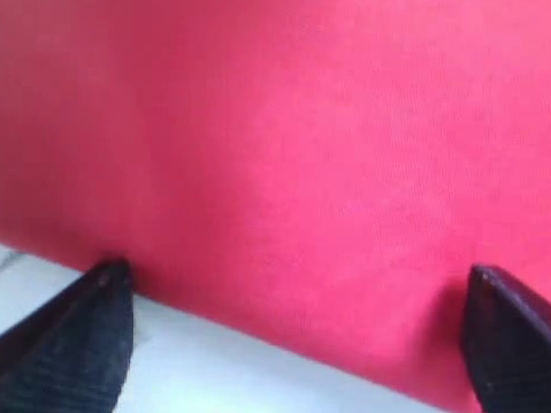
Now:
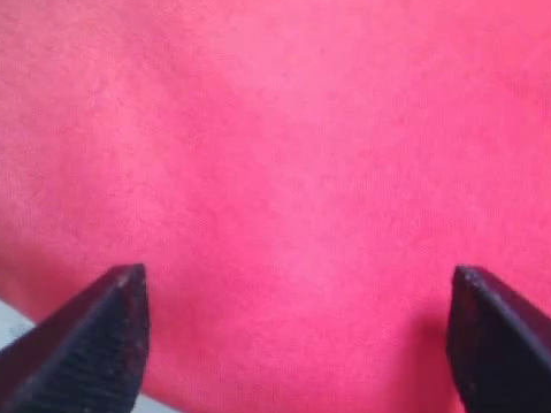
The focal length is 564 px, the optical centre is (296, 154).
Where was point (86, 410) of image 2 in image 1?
on the gripper
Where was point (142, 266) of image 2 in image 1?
on the gripper
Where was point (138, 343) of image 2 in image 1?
on the gripper
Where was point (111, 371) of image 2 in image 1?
on the gripper
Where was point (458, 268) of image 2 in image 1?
on the gripper
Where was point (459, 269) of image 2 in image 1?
on the gripper
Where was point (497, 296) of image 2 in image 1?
on the gripper
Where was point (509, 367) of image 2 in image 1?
on the gripper
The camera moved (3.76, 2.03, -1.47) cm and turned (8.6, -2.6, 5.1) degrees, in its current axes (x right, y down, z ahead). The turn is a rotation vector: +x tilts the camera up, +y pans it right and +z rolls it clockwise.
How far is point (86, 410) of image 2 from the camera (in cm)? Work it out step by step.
Same point in image 1: it moves with the camera, so can't triangulate
Estimated depth ≈ 8.8 cm
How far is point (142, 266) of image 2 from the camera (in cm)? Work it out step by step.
Same point in image 1: it moves with the camera, so can't triangulate
Estimated depth ≈ 11.4 cm
